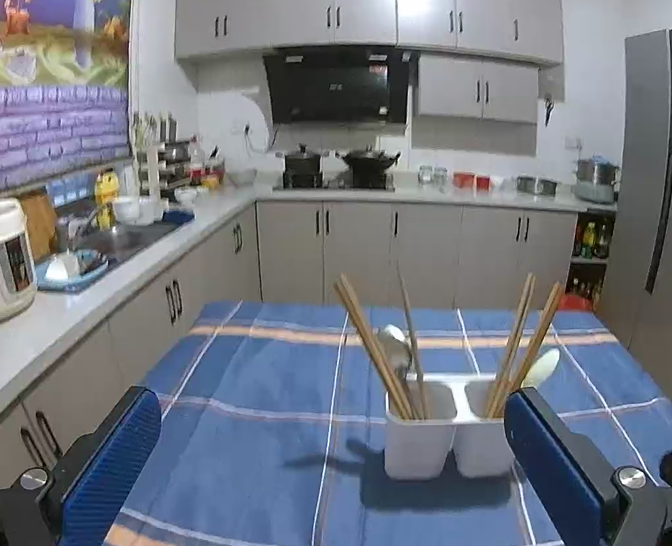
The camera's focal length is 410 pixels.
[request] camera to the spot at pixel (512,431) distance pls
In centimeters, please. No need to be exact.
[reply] 10
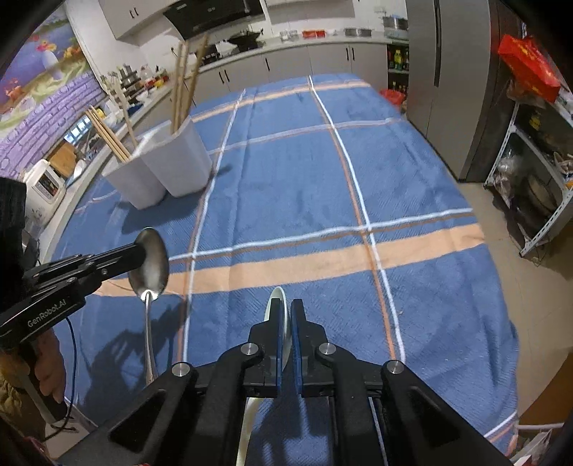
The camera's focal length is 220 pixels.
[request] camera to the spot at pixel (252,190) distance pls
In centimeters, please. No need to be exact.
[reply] 26
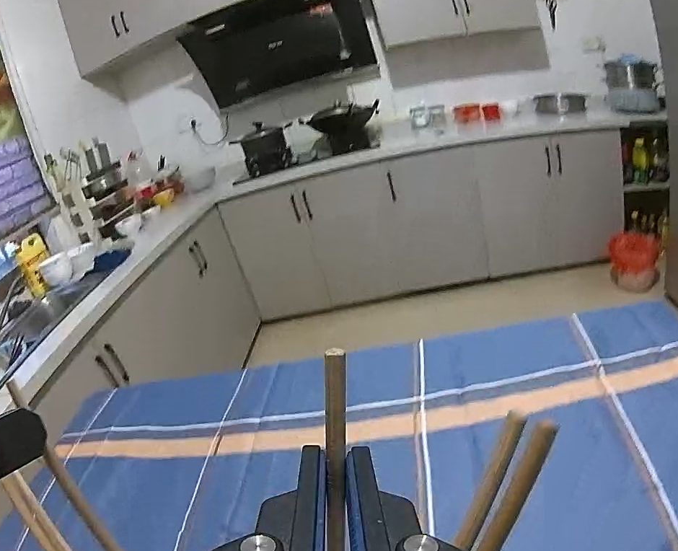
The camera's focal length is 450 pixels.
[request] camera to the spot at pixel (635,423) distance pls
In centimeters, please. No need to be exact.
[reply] 31
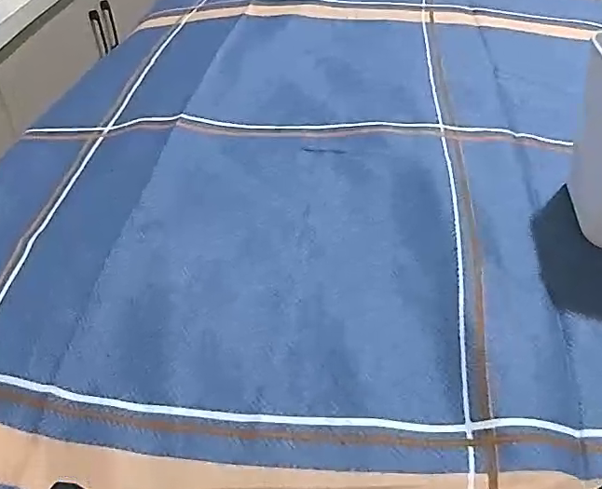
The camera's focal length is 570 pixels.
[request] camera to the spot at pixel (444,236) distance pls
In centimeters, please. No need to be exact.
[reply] 27
